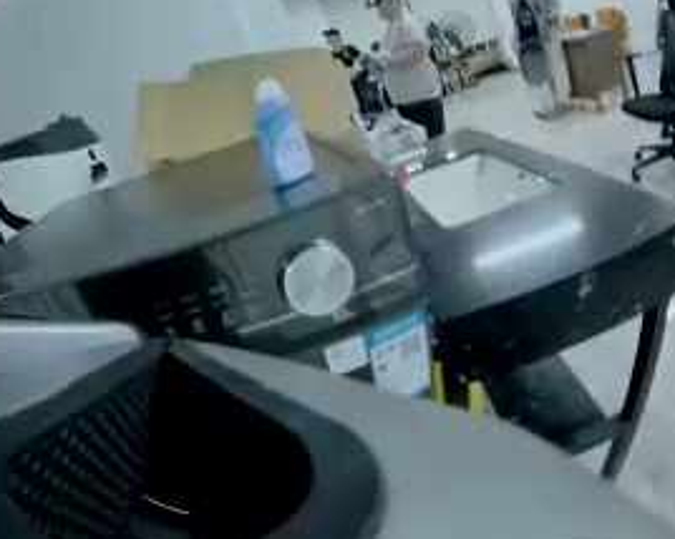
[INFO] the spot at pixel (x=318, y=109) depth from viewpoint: 84 cm
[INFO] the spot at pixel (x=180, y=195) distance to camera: 49 cm
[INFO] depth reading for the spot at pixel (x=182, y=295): 32 cm
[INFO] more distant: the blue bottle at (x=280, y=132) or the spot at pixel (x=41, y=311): the blue bottle at (x=280, y=132)
